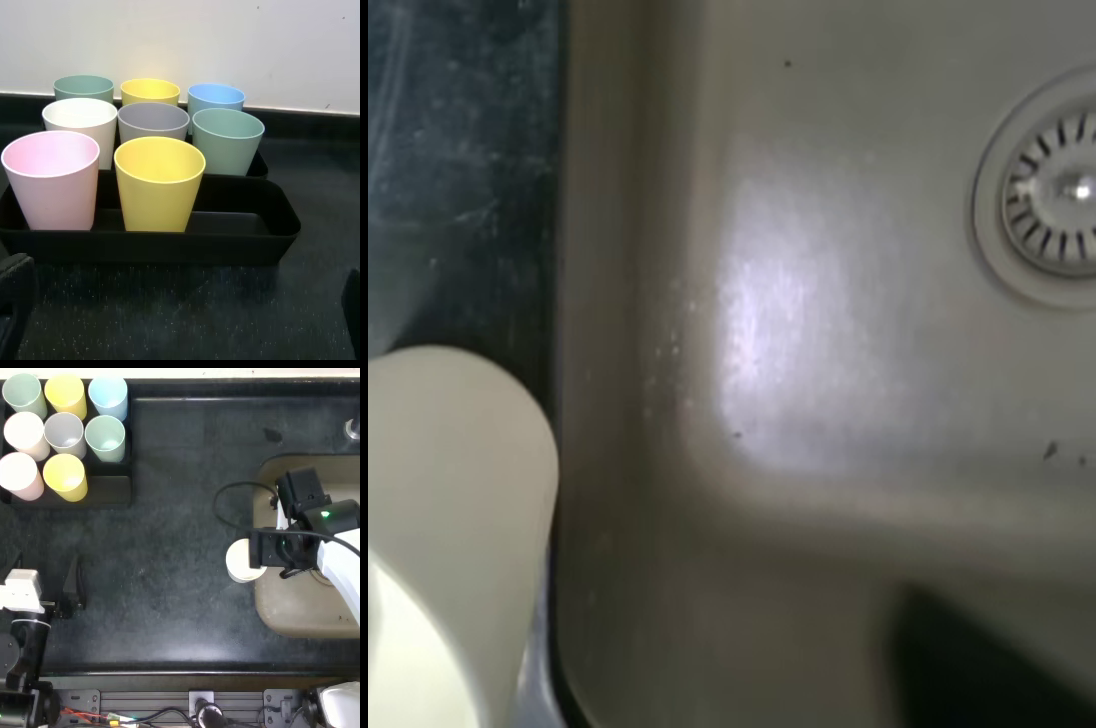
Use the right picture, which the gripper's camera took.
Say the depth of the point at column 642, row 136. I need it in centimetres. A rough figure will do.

Approx. 15 cm

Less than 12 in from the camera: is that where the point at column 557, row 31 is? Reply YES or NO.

YES

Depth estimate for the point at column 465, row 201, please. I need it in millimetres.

Approx. 146 mm

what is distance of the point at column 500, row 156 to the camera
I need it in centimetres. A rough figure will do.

Approx. 14 cm

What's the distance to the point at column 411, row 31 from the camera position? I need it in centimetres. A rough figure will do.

Approx. 13 cm

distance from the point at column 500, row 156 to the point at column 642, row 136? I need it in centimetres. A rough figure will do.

Approx. 3 cm

